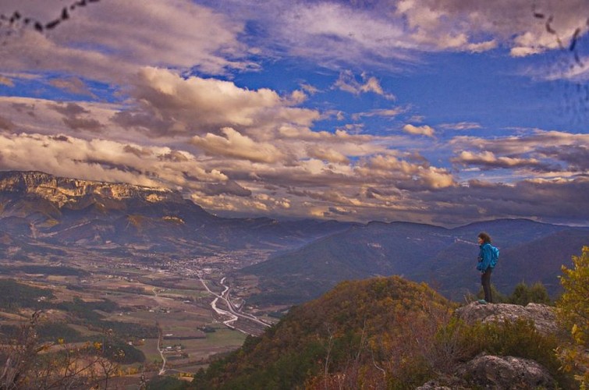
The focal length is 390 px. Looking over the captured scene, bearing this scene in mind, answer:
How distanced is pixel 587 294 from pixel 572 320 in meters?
1.42

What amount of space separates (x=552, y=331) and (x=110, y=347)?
16356mm

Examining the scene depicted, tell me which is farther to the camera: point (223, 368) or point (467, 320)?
point (223, 368)

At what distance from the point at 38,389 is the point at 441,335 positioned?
12.0 m

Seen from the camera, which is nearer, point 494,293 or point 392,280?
point 494,293

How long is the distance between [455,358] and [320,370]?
24961mm

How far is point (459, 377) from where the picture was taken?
38.8 feet

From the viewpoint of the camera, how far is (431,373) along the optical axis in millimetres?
12352

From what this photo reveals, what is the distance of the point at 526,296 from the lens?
3503cm

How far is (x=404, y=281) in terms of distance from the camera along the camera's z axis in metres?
68.9

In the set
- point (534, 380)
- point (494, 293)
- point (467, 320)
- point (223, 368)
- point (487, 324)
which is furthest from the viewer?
point (223, 368)

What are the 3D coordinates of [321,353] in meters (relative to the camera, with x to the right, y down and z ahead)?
(2.91, 17.44, 42.81)

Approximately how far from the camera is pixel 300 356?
45.8m

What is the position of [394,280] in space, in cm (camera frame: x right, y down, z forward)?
(1767, 1511, 6894)

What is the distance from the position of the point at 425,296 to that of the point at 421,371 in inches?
1616

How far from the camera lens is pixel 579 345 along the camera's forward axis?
1197 cm

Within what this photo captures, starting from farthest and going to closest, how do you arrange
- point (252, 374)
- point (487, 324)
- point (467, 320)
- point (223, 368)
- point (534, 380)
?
point (223, 368), point (252, 374), point (467, 320), point (487, 324), point (534, 380)

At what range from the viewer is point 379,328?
47.8 meters

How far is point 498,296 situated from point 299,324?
37044 millimetres

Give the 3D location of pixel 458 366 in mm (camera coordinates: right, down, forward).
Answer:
(5200, 5435, 12367)

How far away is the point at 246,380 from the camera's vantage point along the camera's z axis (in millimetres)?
49406

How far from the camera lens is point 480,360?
1181 cm

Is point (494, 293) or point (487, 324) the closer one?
point (487, 324)
